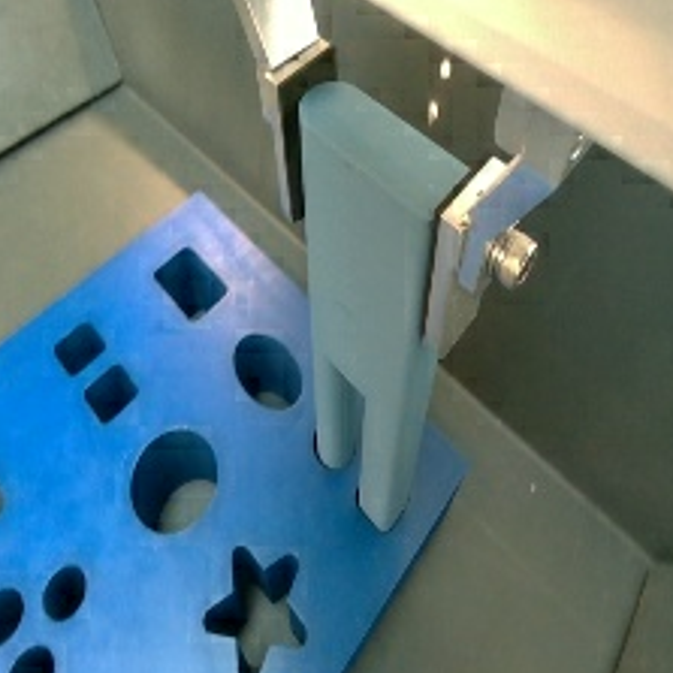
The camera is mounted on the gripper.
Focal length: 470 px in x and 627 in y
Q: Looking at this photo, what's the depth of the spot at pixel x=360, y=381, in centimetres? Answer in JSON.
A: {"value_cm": 16.9}
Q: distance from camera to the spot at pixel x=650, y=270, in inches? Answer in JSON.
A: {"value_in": 8.8}
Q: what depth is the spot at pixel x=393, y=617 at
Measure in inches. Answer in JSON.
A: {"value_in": 10.1}
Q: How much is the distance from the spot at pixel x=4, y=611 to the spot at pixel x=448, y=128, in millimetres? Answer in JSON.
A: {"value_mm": 289}
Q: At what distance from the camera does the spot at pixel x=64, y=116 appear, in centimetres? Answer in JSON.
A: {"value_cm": 44.2}
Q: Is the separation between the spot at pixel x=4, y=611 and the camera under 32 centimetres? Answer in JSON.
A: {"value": true}
